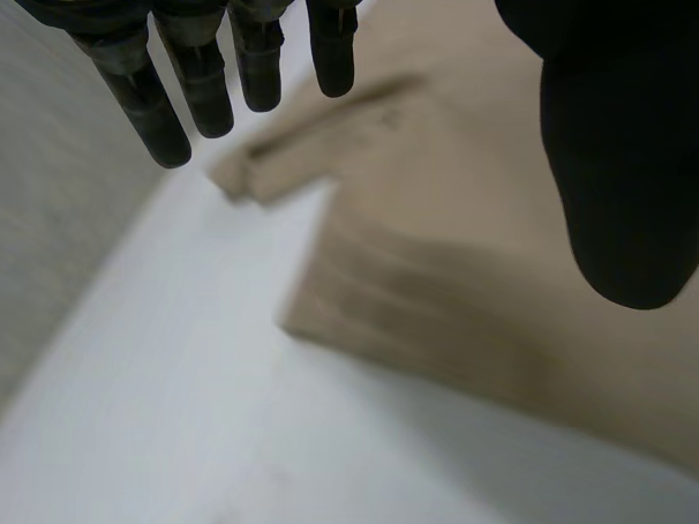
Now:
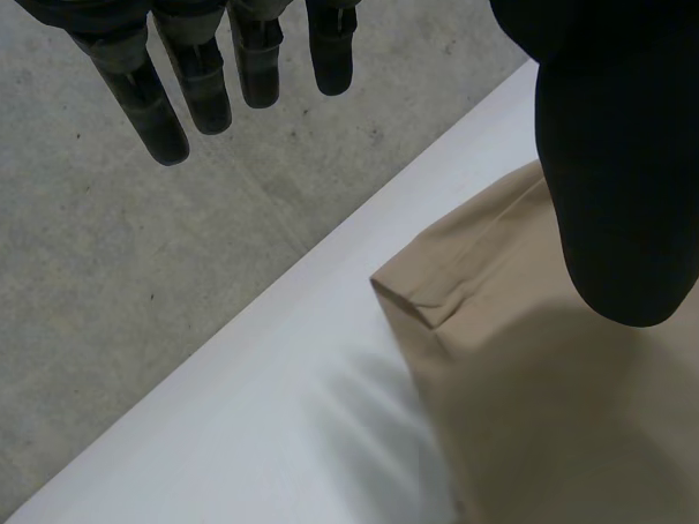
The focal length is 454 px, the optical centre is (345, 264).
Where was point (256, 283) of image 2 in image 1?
[147, 183]
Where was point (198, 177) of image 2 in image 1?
[57, 91]
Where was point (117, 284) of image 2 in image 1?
[11, 212]
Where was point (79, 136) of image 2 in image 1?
out of view
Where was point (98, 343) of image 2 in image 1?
[14, 270]
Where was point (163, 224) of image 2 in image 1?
[37, 145]
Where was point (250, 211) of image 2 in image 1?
[121, 116]
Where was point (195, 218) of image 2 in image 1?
[68, 133]
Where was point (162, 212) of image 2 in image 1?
[32, 134]
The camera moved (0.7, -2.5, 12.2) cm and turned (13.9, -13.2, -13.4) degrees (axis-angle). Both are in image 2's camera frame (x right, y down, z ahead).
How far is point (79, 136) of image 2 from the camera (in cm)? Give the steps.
Same point in image 1: out of view, so can't triangulate
Depth by eye ≈ 58.0 cm
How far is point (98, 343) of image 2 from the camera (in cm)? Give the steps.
Same point in image 1: (14, 270)
Lens distortion: small
With the camera's turn undone = (14, 270) rotated by (-13.9, 13.2, 13.4) degrees = (144, 316)
Disparity in x = 144 − 98 = 46 px
Pixels from centre = 144 − 345 = -201 px
Depth = (focal length × move right − pixels from centre × move ahead) ÷ disparity = (454 × 0.7 − (-201) × 12.2) ÷ 46 = (317.8 − (-2452.2)) ÷ 46 = 2770 ÷ 46 = 60.2 cm
